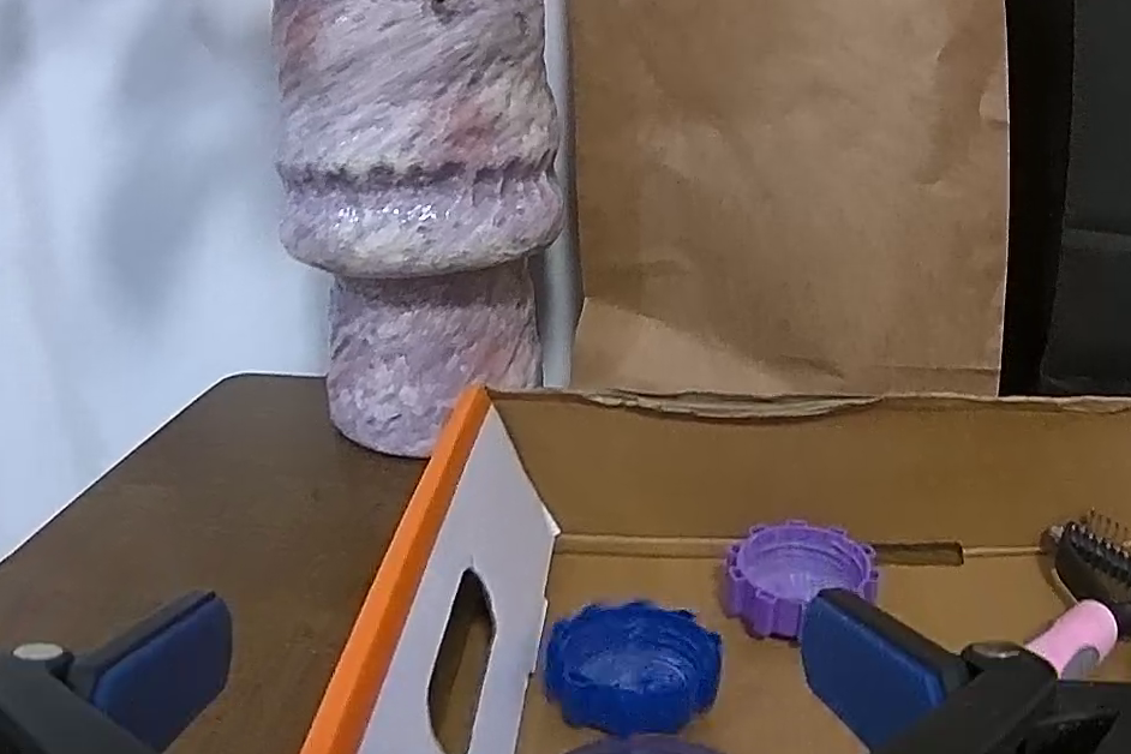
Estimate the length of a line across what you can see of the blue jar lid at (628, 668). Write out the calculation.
Physical span ≈ 5.2 cm
Edges: (544, 668), (719, 668)
Span in pixels = 719 - 544 = 175 px
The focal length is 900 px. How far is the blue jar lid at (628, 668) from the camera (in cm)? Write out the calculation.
Depth = focal length × physical span / span in pixels = 900 × 5.2 / 175 = 26.7 cm
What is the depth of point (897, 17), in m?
0.346
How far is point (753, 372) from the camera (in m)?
0.406
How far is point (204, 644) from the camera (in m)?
0.127
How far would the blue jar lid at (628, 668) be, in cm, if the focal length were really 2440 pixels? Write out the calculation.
Depth = focal length × physical span / span in pixels = 2440 × 5.2 / 175 = 72.5 cm
